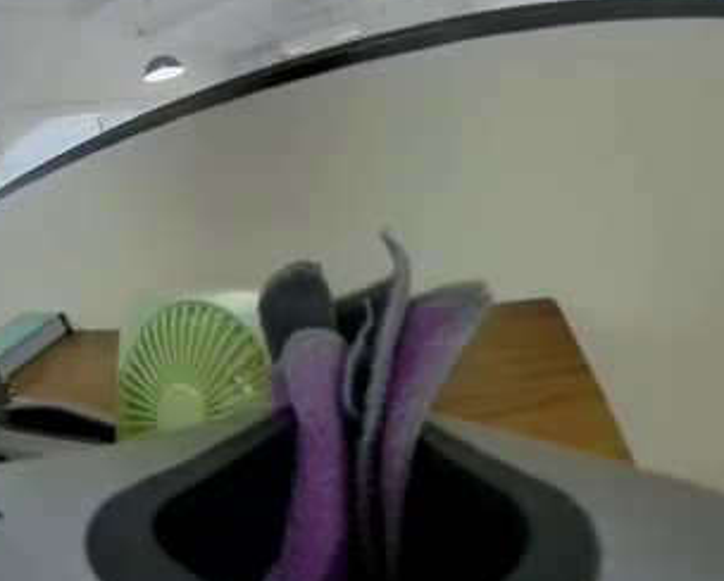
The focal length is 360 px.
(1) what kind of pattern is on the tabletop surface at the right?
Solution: wood grain
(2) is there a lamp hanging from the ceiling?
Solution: yes, at upper left
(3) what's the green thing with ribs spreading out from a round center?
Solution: It's a small green fan, with its slatted grille facing the camera.
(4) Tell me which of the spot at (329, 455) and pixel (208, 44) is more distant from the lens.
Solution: Pixel (208, 44).
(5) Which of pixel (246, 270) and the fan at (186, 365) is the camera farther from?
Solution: Pixel (246, 270).
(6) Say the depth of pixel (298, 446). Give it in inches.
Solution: 3.8 inches.
